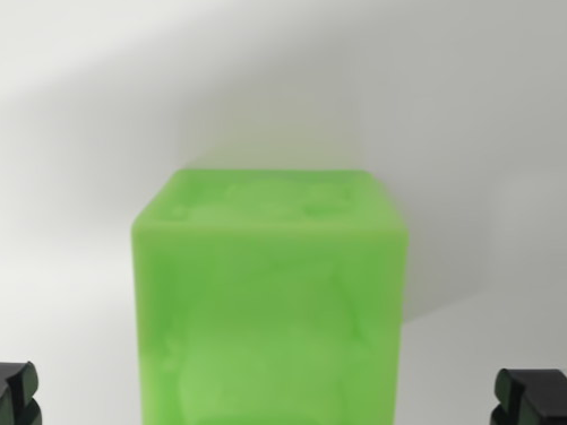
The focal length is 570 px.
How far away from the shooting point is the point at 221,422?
0.126 meters

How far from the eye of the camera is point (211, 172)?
0.159 m

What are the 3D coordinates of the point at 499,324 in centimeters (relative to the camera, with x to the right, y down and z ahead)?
(6.5, 3.4, 17.3)

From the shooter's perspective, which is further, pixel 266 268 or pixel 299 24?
pixel 299 24

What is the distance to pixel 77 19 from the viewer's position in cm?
15.3

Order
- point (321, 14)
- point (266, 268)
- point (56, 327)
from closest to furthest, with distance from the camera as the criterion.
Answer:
1. point (266, 268)
2. point (321, 14)
3. point (56, 327)

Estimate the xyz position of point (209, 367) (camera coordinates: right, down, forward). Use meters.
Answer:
(-0.016, 0.034, 0.123)

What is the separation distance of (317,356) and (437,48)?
8.8 centimetres

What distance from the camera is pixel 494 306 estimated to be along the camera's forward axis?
0.563 ft

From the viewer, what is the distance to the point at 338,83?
0.157 meters

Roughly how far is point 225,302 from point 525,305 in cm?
9.9

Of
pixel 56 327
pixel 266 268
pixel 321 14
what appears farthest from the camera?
pixel 56 327

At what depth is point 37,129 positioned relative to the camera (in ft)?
0.525

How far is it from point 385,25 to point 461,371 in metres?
0.105

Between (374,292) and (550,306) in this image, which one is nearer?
(374,292)

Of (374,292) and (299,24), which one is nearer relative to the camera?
(374,292)

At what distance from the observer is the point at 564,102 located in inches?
6.20

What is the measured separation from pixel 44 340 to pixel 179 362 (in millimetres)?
73

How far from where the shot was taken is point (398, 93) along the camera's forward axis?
15.7 centimetres

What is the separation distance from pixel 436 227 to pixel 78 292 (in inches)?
4.23

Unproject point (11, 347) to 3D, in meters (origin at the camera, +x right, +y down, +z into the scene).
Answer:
(-0.083, 0.042, 0.175)

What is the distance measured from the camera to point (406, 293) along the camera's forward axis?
0.170 metres
